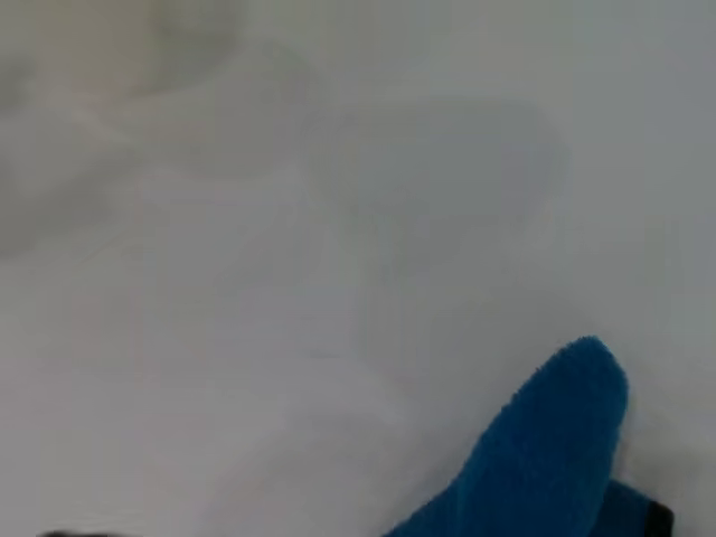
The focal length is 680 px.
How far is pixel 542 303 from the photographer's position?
259 millimetres

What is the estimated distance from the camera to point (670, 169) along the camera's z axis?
0.904 feet

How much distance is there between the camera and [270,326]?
0.861 feet

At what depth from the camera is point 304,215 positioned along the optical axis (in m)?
0.280

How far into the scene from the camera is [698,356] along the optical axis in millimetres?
246

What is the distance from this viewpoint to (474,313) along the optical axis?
26.1 cm

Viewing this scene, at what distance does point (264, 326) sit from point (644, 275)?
0.148 meters

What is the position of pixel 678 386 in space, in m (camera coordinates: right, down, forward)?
(0.110, 0.041, 0.240)

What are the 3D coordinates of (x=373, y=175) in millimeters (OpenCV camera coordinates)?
(3, -40, 287)

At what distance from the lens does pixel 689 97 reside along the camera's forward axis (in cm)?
29.2

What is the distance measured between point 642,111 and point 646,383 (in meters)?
0.117

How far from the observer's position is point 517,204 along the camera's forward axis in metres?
0.277

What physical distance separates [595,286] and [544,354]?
0.113 ft
